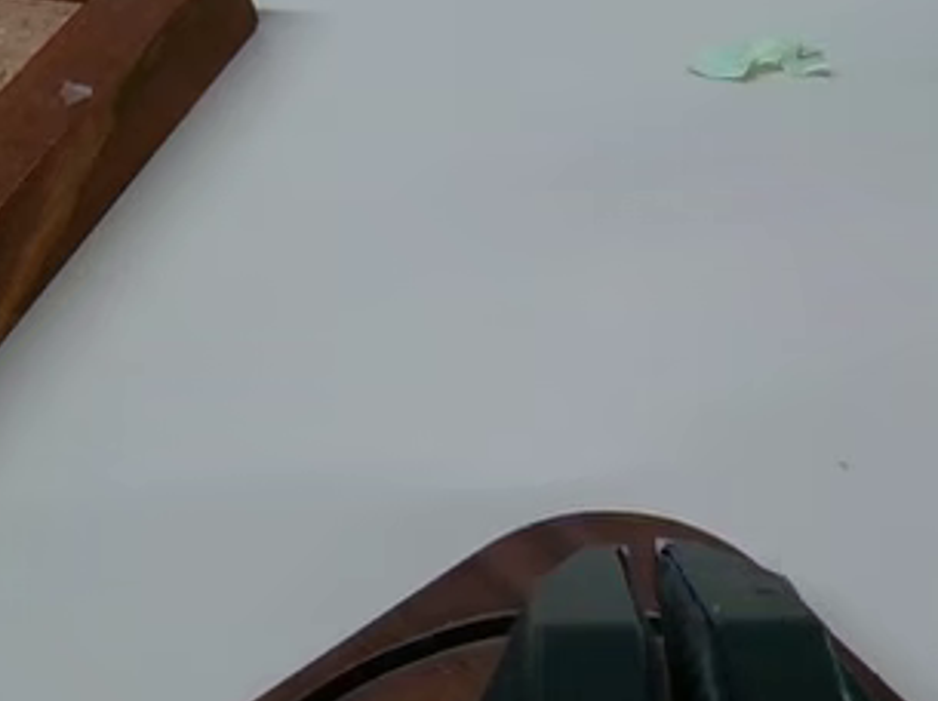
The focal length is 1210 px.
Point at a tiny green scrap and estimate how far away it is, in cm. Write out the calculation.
Location: (770, 53)
Opposite edges: (690, 64), (821, 54)
Span in pixels = sqrt((821 - 690)**2 + (64 - 54)**2) = 131 px
Actual span ~ 2.2 cm
Depth = focal length * actual span / span in pixels = 1210 * 2.2 / 131 = 20.3 cm
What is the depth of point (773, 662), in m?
0.074
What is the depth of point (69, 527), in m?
0.151
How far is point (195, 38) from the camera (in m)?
0.197
